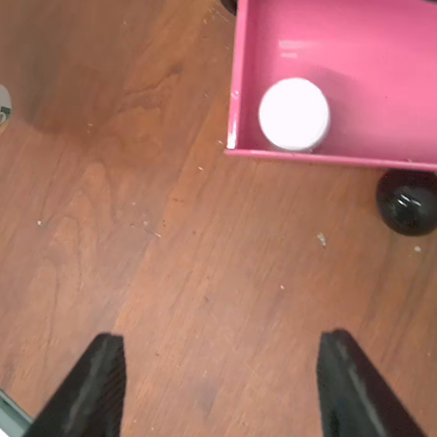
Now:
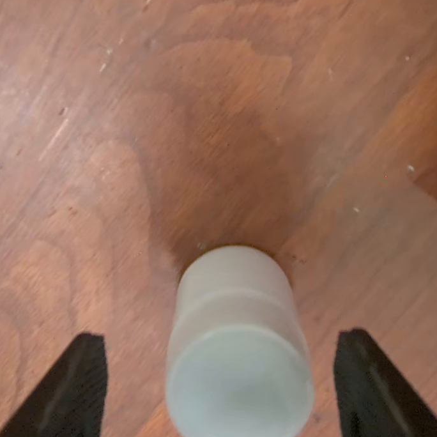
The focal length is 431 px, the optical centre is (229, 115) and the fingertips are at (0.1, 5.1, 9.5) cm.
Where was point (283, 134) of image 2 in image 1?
[161, 141]
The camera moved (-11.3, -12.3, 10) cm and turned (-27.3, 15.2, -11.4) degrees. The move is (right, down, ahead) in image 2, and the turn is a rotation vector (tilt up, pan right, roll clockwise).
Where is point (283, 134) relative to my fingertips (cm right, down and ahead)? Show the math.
Same point in image 1: (161, 141)
Lens distortion: small
Corrected for the turn = (161, 141) rotated by (27.3, -15.2, 11.4) degrees = (38, -114)
Disparity in y = -114 − 134 = -248 px
Pixels from centre = -114 − 115 = -229 px
Depth = (focal length × move down − pixels from centre × move ahead) / disparity = (431 × (-12.3) − (-229) × 10) / (-248) = (-5301.3 − (-2290)) / (-248) = -3011.3 / (-248) = 12.1 cm
Right of the camera = (x − centre x) × depth / focal length = (283 − 229) × 12.1 / 431 = 1.5 cm
Down from the camera = (y − centre y) × depth / focal length = (134 − 115) × 12.1 / 431 = 0.5 cm
From the fingertips = (right, down, depth) − fingertips = (1.5, 0.5, 12.1) − (0.1, 5.1, 9.5) = (1.4, -4.6, 2.6) cm
Between the fingers? no
